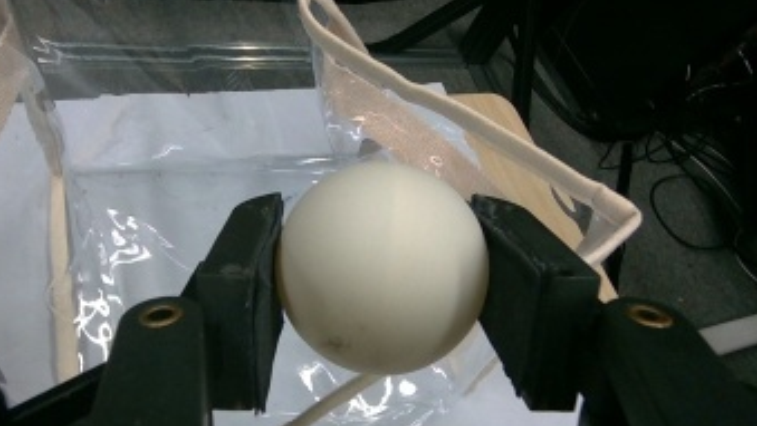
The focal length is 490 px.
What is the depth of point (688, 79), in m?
1.350
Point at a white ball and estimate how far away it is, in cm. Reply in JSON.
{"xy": [380, 266], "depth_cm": 7.9}
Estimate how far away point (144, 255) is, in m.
0.323
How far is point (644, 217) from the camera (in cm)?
133.2
